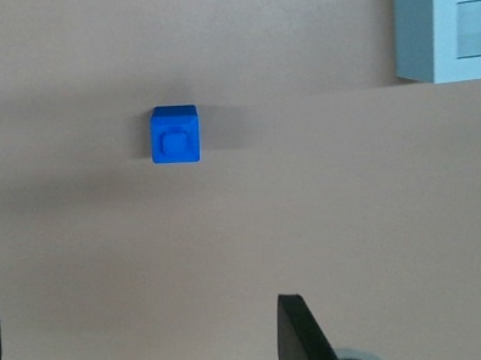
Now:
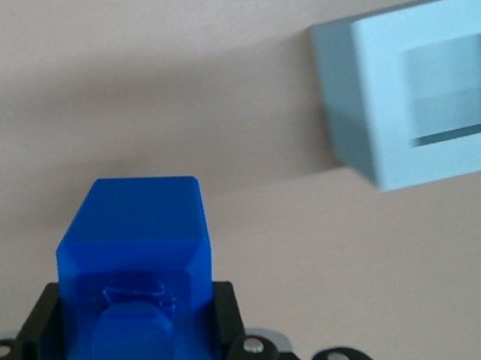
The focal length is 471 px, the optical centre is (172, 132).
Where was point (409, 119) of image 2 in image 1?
[456, 43]
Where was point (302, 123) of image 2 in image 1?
[379, 52]
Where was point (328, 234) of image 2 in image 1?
[384, 129]
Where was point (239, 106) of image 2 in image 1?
[341, 36]
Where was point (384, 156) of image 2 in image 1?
[438, 63]
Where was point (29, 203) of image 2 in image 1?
[195, 85]
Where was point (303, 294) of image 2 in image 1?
[362, 169]
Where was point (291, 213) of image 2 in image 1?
[363, 112]
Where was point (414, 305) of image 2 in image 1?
[433, 185]
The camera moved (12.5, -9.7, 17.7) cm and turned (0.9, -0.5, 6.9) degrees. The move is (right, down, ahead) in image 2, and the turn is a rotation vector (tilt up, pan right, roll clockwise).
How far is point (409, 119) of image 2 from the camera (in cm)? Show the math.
In image 1: (456, 43)
Lens distortion: small
Corrected for the turn = (456, 43) rotated by (-0.9, 0.5, -6.9) degrees = (448, 16)
Parallax in y = 16 - 119 = -103 px
Pixels from centre = 16 - 132 = -116 px
Depth = (focal length * move down - pixels from centre * move ahead) / parallax = (471 * (-9.7) - (-116) * 17.7) / (-103) = (-4568.7 - (-2053.2)) / (-103) = -2515.5 / (-103) = 24.4 cm
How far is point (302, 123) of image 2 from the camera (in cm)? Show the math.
In image 1: (379, 52)
Lens distortion: small
Corrected for the turn = (379, 52) rotated by (-0.9, 0.5, -6.9) degrees = (373, 35)
Parallax in y = 35 - 123 = -88 px
Pixels from centre = 35 - 132 = -97 px
Depth = (focal length * move down - pixels from centre * move ahead) / parallax = (471 * (-9.7) - (-97) * 17.7) / (-88) = (-4568.7 - (-1716.9)) / (-88) = -2851.8 / (-88) = 32.4 cm
